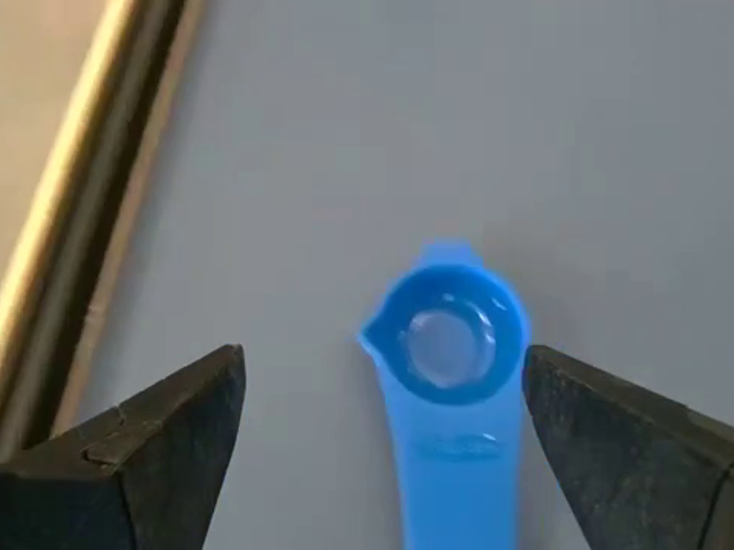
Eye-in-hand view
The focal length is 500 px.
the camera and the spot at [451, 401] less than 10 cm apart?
Nope
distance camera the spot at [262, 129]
21.7 cm
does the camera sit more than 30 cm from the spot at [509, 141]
Nope
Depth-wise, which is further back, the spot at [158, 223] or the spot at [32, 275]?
The spot at [158, 223]
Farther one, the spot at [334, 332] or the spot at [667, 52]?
The spot at [667, 52]
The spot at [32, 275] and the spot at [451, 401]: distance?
15.3 cm
